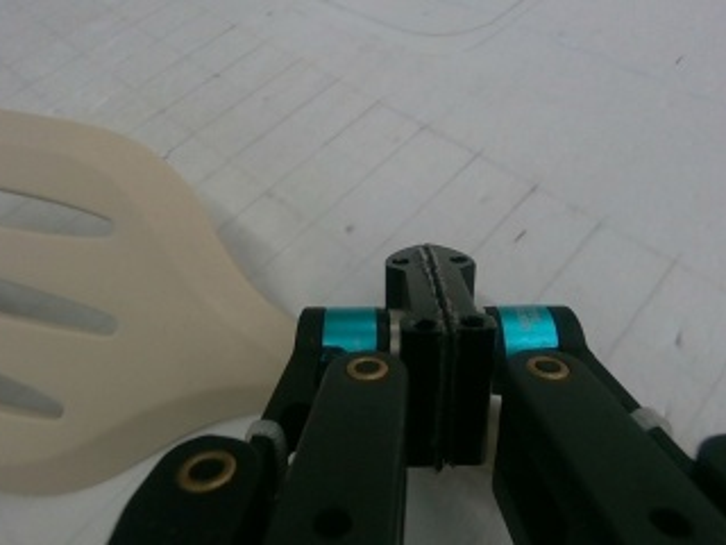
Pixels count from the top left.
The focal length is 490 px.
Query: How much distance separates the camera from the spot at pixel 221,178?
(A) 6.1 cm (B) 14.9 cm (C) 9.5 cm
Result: (B) 14.9 cm
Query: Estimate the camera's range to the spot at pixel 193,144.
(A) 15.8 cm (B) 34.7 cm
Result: (A) 15.8 cm
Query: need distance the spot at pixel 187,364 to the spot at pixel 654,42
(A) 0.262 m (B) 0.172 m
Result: (B) 0.172 m
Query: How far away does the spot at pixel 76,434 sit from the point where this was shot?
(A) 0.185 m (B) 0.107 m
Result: (B) 0.107 m
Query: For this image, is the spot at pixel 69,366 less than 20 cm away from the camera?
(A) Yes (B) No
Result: (A) Yes
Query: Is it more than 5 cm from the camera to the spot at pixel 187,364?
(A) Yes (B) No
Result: (A) Yes
